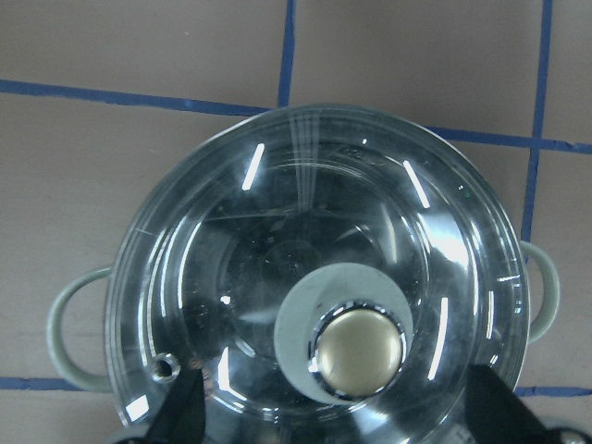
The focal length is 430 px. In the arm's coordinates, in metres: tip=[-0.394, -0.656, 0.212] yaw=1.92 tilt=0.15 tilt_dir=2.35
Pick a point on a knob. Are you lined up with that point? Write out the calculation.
Knob: pixel (360, 347)
Where the gripper would land: (319, 354)
Error right in the image ≈ 0.018 m
Error up in the image ≈ 0.002 m
Image right, in the arm's axes = (cos(yaw), sin(yaw)) = (cos(1.92), sin(1.92)) = (-0.342, 0.940)
Image up, in the arm's axes = (-sin(yaw), cos(yaw)) = (-0.940, -0.342)
Move = error right × image right + error up × image up = 0.018 × (-0.342, 0.940) + 0.002 × (-0.940, -0.342) = (-0.008, 0.016) m
Goal = tip + move = (-0.394, -0.656) + (-0.008, 0.016) = (-0.402, -0.640) m
Length of the move = √((-0.008)² + 0.016²) = 0.018 m
Lined up (within 0.02 m)? 0.018 < 0.02, so yes
